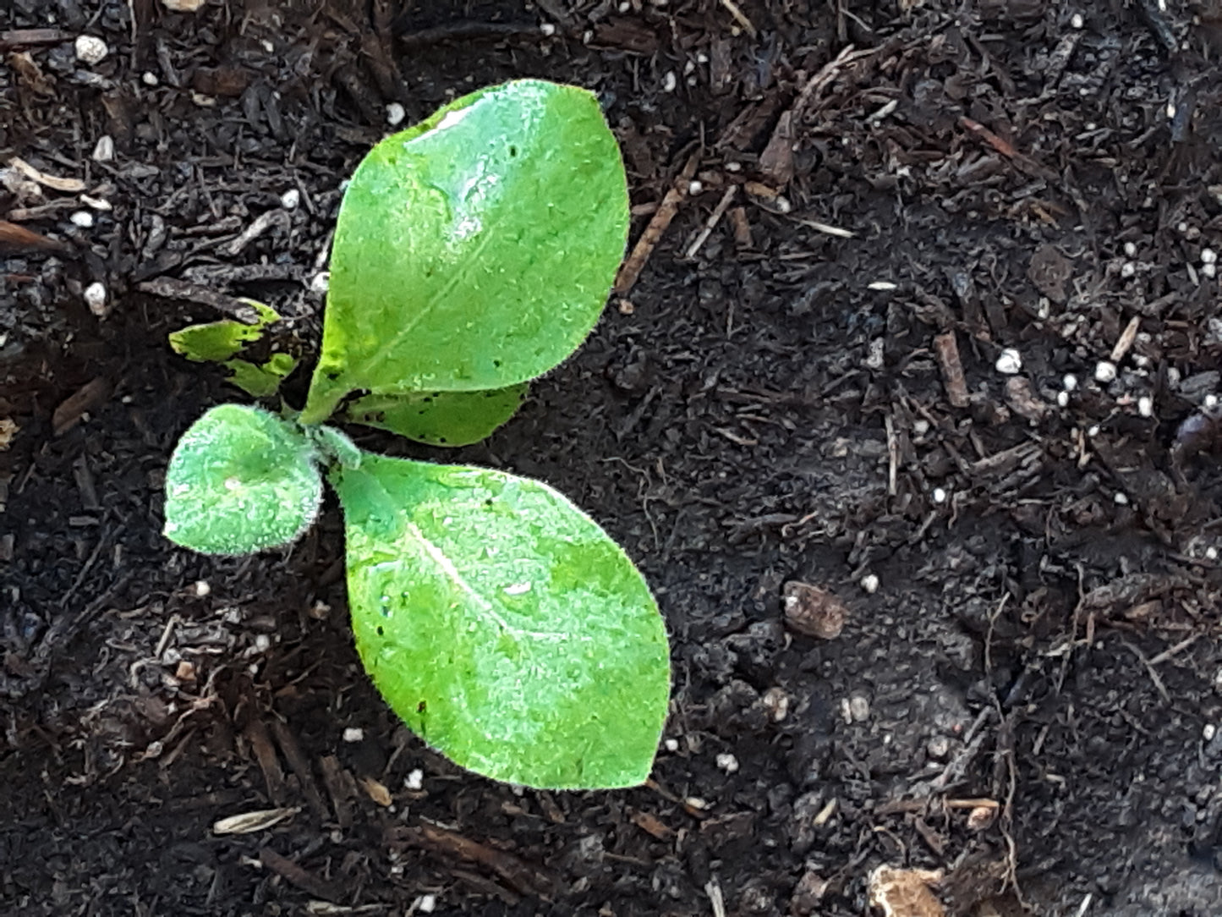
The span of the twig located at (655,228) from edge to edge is 2 millimetres.
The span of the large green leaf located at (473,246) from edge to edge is 28 millimetres.
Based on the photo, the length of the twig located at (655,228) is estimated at 19 millimetres.
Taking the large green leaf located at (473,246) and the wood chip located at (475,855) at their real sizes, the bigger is the large green leaf.
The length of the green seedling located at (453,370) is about 65 millimetres.
